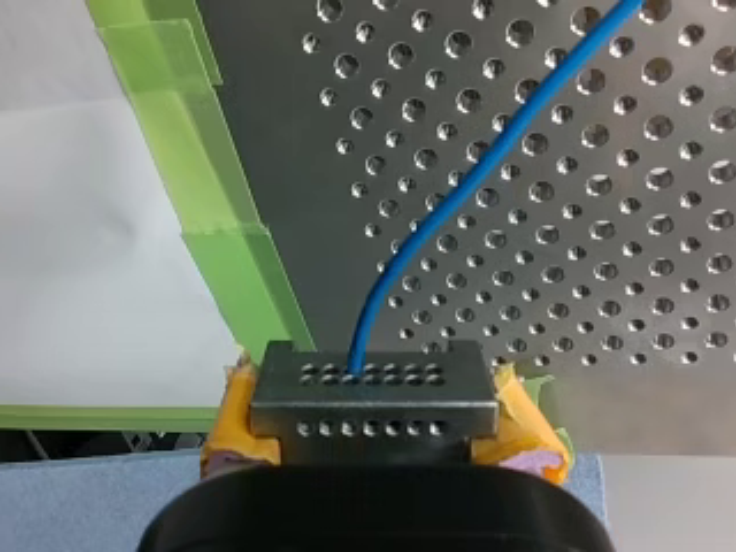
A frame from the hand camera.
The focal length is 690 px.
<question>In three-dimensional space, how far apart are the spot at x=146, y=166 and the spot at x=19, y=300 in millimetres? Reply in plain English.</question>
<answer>Straight line: 148 mm.</answer>
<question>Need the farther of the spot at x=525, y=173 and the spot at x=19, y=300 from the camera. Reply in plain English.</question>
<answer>The spot at x=19, y=300 sits farther back.</answer>
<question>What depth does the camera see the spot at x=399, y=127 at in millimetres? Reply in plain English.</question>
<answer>Its depth is about 261 mm.</answer>
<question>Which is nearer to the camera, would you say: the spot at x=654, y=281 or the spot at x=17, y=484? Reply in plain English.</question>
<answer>The nearer one is the spot at x=654, y=281.</answer>
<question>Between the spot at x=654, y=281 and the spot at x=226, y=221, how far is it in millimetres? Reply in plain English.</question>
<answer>Straight line: 184 mm.</answer>
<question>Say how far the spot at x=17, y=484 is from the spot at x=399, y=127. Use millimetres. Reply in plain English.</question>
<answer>370 mm or so.</answer>
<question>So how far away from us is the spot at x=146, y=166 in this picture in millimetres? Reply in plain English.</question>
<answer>About 304 mm.</answer>
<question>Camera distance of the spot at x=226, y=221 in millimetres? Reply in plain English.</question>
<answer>It's 312 mm away.</answer>
